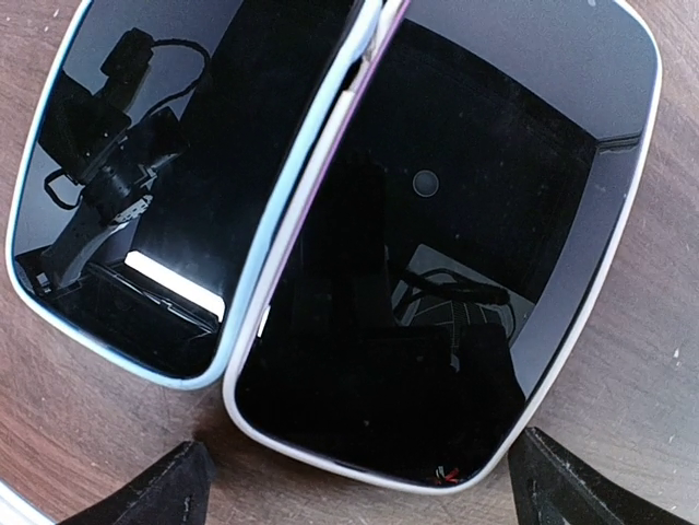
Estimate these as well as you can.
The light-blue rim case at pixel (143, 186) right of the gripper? No.
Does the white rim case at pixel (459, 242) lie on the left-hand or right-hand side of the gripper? Right.
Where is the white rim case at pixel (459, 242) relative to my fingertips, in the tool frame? 2.3 cm right, 5.6 cm up, 1.7 cm forward.
